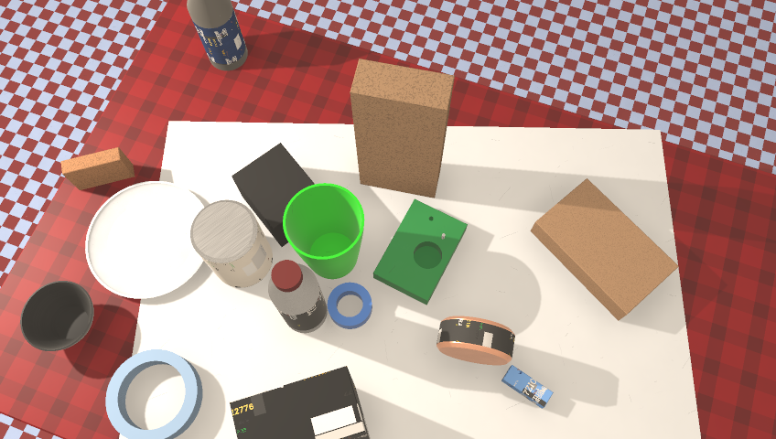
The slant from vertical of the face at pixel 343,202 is 6°.
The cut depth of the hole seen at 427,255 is 1.8 cm.
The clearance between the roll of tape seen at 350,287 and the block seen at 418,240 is 2.0 cm.
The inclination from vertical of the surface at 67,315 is 89°.
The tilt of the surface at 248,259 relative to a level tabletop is 90°.
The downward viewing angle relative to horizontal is 69°.
